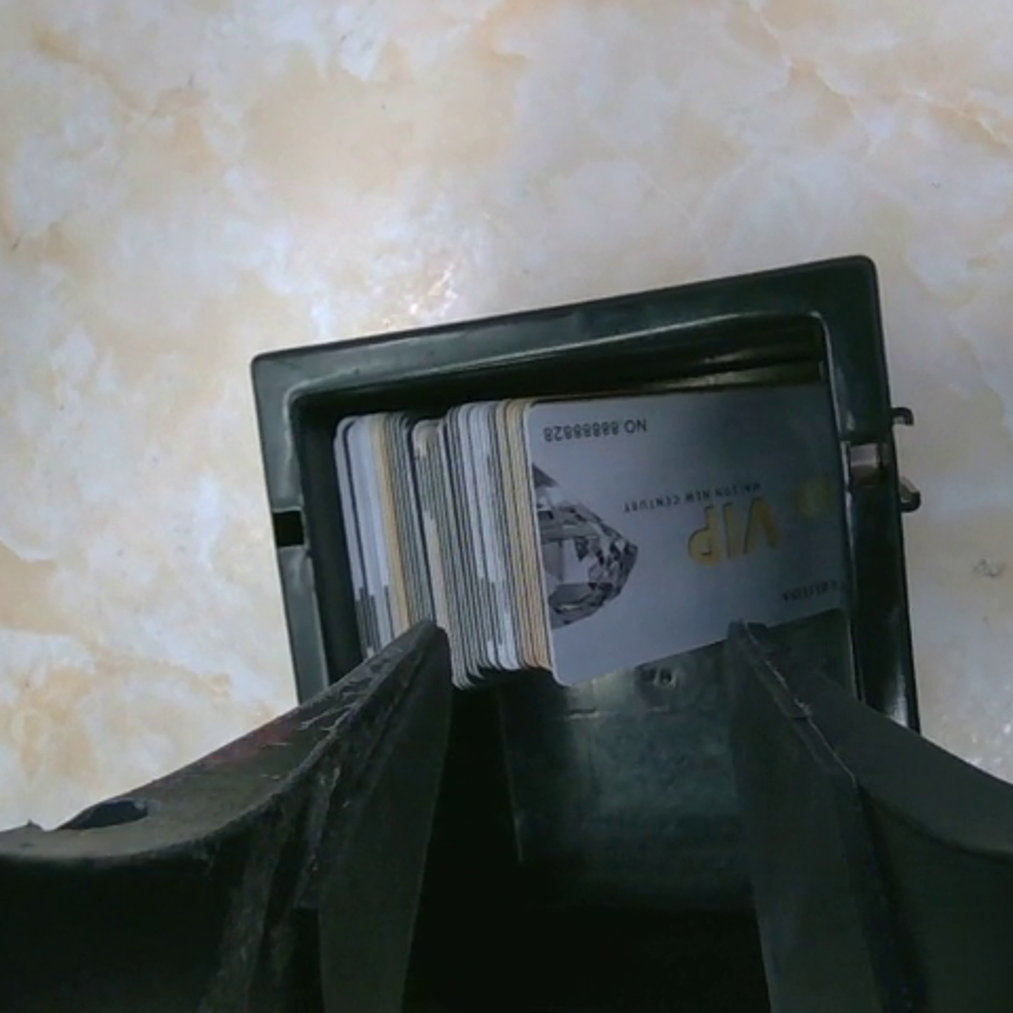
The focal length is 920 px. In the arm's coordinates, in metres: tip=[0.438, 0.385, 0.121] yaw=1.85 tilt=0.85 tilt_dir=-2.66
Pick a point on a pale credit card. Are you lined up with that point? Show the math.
Pale credit card: pixel (684, 480)
Spot straight below the gripper: (633, 608)
Gap right in the image ≈ 0.008 m
Gap up in the image ≈ 0.026 m
Image right, in the arm's axes = (cos(yaw), sin(yaw)) = (cos(1.85), sin(1.85)) = (-0.276, 0.961)
Image up, in the arm's axes = (-sin(yaw), cos(yaw)) = (-0.961, -0.276)
Move = gap right × image right + gap up × image up = 0.008 × (-0.276, 0.961) + 0.026 × (-0.961, -0.276) = (-0.027, 0.001) m
Target = tip + move = (0.438, 0.385) + (-0.027, 0.001) = (0.411, 0.386) m
Distance to move = √((-0.027)² + 0.001²) = 0.027 m
Lined up (within 0.02 m)? 0.027 ≥ 0.02, so no
